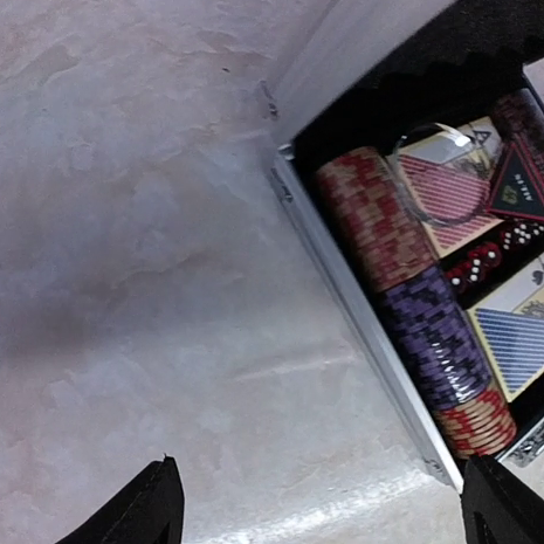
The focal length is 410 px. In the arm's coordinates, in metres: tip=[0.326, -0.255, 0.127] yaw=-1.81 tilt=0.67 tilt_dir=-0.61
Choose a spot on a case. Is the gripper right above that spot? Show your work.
Case: pixel (363, 54)
Spot straight below the gripper: (256, 412)
Error right in the image ≈ 0.011 m
Error up in the image ≈ 0.112 m
Image right, in the arm's axes = (cos(yaw), sin(yaw)) = (cos(-1.81), sin(-1.81)) = (-0.237, -0.972)
Image up, in the arm's axes = (-sin(yaw), cos(yaw)) = (0.972, -0.237)
Move = error right · image right + error up · image up = 0.011 · (-0.237, -0.972) + 0.112 · (0.972, -0.237) = (0.106, -0.037) m
New position = tip + move = (0.326, -0.255) + (0.106, -0.037) = (0.432, -0.292) m
Length of the move = √(0.106² + (-0.037)²) = 0.112 m
Lined up (within 0.02 m)? 0.112 ≥ 0.02, so no
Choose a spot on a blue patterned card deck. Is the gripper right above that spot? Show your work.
Blue patterned card deck: pixel (529, 321)
Spot straight below the gripper: (256, 412)
Error right in the image ≈ 0.160 m
Error up in the image ≈ 0.043 m
Image right, in the arm's axes = (cos(yaw), sin(yaw)) = (cos(-1.81), sin(-1.81)) = (-0.237, -0.972)
Image up, in the arm's axes = (-sin(yaw), cos(yaw)) = (0.972, -0.237)
Move = error right · image right + error up · image up = 0.160 · (-0.237, -0.972) + 0.043 · (0.972, -0.237) = (0.004, -0.166) m
New position = tip + move = (0.326, -0.255) + (0.004, -0.166) = (0.330, -0.421) m
Length of the move = √(0.004² + (-0.166)²) = 0.166 m
Lined up (within 0.02 m)? 0.166 ≥ 0.02, so no
